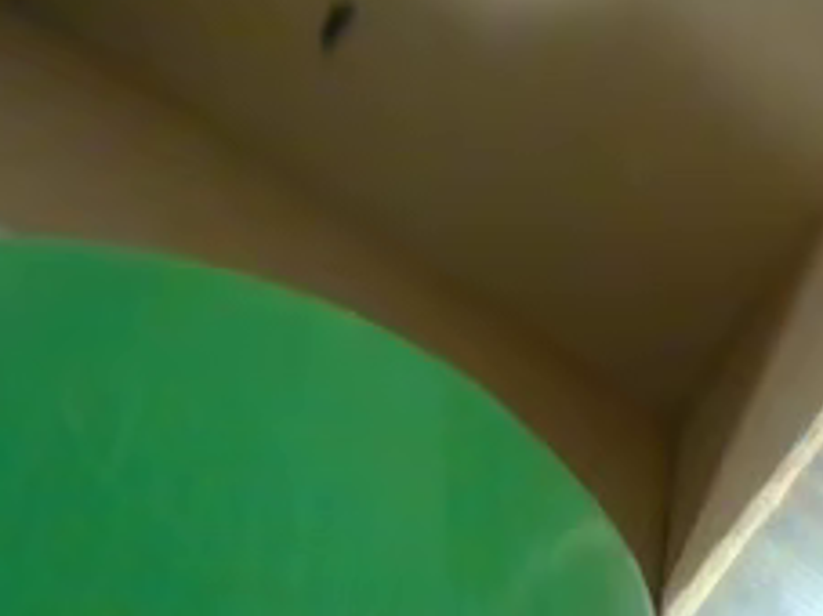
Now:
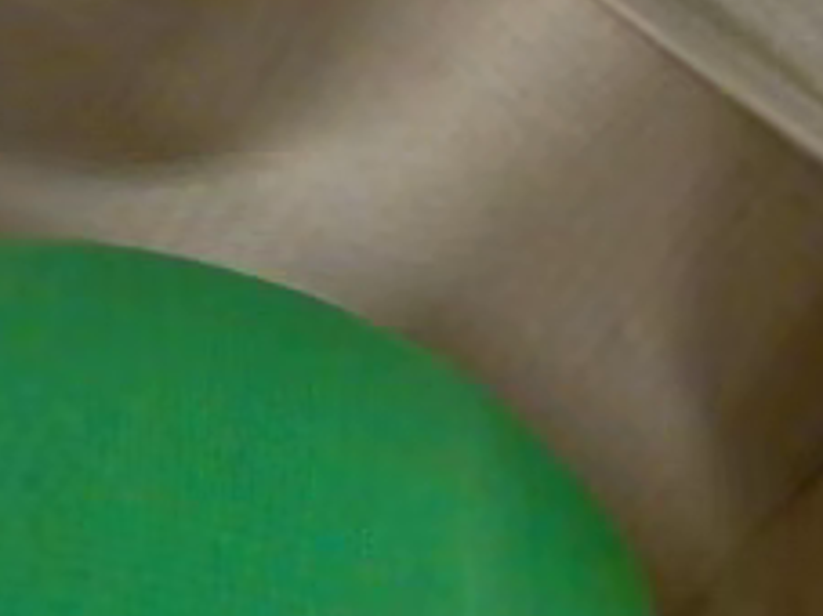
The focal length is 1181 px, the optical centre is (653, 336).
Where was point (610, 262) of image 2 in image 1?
out of view
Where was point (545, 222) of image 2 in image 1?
out of view
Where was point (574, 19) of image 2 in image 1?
out of view
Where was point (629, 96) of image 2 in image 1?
out of view
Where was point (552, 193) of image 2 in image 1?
out of view
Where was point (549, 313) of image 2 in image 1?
out of view
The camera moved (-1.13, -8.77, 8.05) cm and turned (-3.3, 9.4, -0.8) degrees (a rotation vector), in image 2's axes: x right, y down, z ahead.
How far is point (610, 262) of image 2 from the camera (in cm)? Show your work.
Same point in image 1: out of view, so can't triangulate
Depth ≈ 17.3 cm
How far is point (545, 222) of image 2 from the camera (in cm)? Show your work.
Same point in image 1: out of view, so can't triangulate
Depth ≈ 17.0 cm
